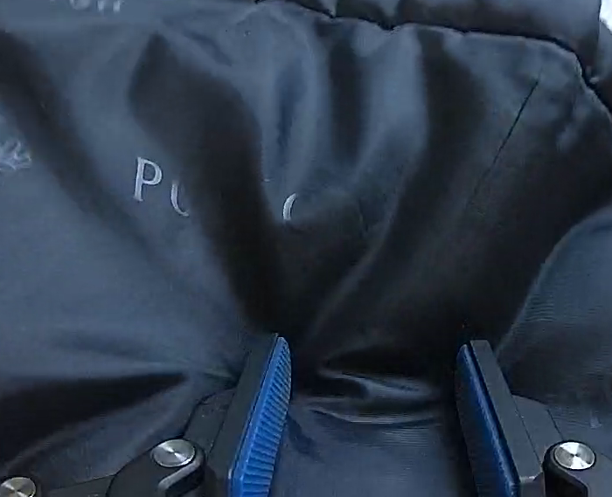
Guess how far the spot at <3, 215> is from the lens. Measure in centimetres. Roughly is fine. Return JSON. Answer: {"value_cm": 11}
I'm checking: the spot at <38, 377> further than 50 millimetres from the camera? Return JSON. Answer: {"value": true}
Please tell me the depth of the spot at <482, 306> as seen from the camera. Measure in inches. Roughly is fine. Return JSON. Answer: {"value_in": 4}
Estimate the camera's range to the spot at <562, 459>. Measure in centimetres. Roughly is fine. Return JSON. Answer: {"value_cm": 7}
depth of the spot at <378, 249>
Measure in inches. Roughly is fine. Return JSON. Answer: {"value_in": 5}
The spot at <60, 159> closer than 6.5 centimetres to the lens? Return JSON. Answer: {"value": false}
